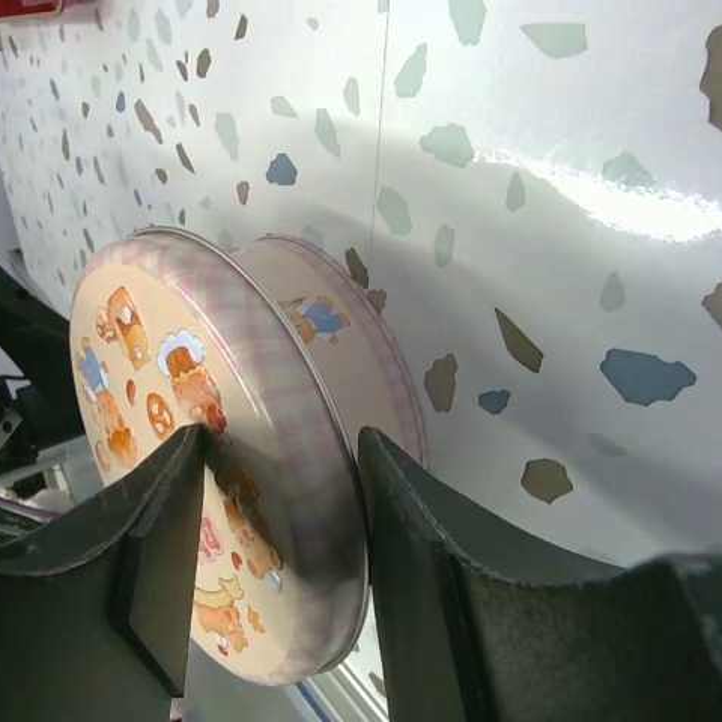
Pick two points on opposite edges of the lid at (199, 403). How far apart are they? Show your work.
Actual size ≈ 12.1 cm
Opposite edges: (122, 242), (325, 667)
Size in pixels = √((325 - 122)² + (667 - 242)²) = 471 px
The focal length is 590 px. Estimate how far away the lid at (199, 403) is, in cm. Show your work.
Distance from the camera = focal length × actual size / size in pixels = 590 × 12.1 / 471 = 15.2 cm
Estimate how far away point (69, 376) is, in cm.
29.5
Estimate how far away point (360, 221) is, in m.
0.182
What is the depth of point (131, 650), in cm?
7.0
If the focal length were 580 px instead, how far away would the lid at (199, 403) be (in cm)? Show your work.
Distance from the camera = focal length × actual size / size in pixels = 580 × 12.1 / 471 = 14.9 cm
